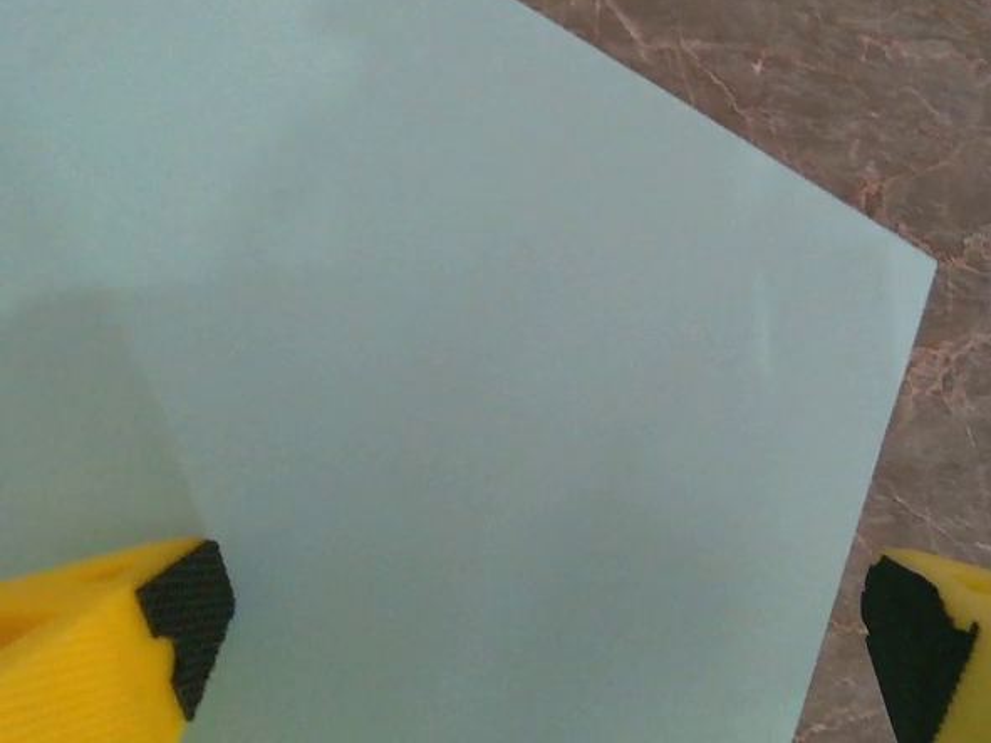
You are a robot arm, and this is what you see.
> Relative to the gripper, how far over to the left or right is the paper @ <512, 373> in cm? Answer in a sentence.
Seen from the wrist camera, the paper @ <512, 373> is offset from the fingertips by 0.4 cm left.
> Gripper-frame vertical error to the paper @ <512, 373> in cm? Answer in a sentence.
In the wrist camera image, the vertical offset of the paper @ <512, 373> from the gripper's pointing line is 2.0 cm up.
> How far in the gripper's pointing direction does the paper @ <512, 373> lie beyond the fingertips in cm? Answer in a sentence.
The axial distance from the jaws to the paper @ <512, 373> is 2.6 cm.
